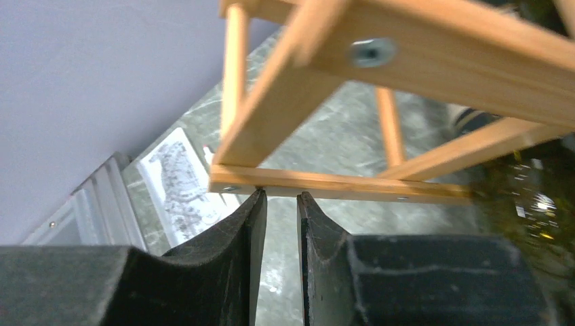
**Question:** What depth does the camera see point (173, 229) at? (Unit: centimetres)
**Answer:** 34 centimetres

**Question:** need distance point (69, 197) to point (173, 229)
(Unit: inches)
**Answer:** 8 inches

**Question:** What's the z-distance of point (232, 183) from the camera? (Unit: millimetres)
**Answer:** 134 millimetres

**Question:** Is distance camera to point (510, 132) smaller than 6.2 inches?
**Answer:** Yes

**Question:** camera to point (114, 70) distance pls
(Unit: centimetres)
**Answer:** 33 centimetres

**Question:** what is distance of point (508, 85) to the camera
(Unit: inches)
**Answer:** 3 inches

